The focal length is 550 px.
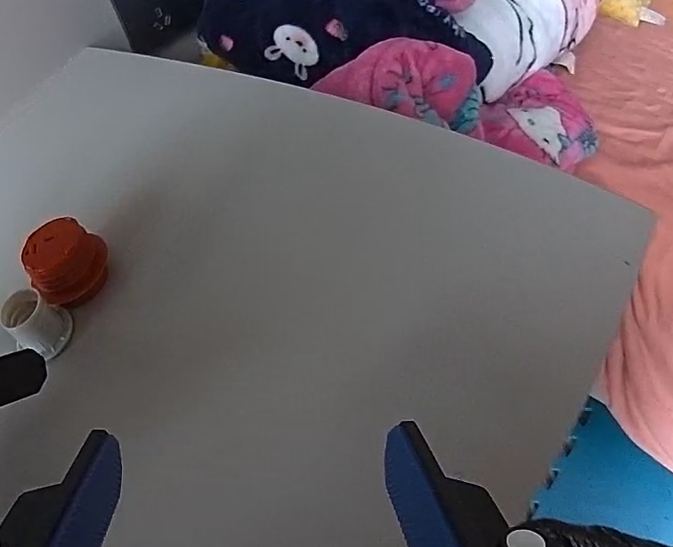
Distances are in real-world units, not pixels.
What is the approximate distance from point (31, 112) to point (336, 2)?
277 millimetres

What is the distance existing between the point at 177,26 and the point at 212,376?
0.458 m

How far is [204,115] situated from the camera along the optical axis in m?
0.337

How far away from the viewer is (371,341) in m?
0.218

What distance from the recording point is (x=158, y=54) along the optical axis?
1.728 feet

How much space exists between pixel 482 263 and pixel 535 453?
3.41 inches

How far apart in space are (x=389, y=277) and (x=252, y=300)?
0.061 m

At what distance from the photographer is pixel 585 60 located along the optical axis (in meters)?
0.785

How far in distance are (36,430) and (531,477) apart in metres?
0.206

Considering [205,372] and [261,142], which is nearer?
[205,372]

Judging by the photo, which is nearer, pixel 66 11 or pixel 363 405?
pixel 363 405

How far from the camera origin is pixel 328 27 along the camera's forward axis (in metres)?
0.439

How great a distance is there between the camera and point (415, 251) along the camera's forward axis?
24.3 centimetres

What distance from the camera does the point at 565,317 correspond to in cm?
21.2

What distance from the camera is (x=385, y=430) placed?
194mm

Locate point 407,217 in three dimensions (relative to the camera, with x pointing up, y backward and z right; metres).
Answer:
(0.026, -0.256, 0.034)

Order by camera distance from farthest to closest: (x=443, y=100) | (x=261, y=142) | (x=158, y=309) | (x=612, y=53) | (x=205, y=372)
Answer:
(x=612, y=53), (x=443, y=100), (x=261, y=142), (x=158, y=309), (x=205, y=372)

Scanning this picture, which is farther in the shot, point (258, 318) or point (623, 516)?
point (623, 516)

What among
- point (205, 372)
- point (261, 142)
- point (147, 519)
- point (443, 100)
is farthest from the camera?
point (443, 100)

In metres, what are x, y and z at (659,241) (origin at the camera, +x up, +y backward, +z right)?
(0.043, -0.581, 0.397)

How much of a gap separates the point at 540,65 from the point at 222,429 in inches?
23.95

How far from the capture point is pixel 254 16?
465mm

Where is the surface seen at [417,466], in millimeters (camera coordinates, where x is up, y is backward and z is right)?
(-36, -98, 16)
